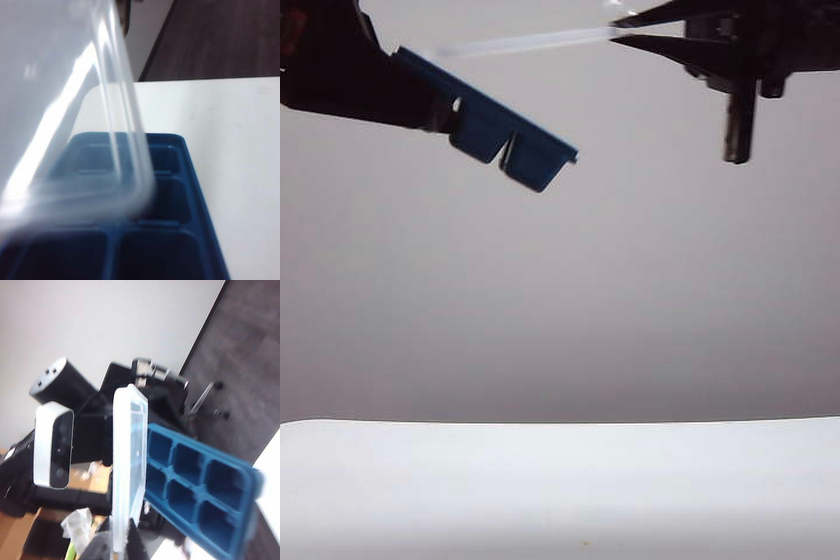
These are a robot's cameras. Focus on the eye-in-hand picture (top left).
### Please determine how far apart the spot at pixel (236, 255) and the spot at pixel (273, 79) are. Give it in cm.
33.8

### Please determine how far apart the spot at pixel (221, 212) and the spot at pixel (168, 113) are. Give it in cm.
22.5

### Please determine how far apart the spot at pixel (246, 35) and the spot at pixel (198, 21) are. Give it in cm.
42.3

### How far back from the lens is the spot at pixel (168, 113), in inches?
20.6

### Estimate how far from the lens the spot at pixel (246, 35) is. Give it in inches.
69.9

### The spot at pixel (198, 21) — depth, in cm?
203.3

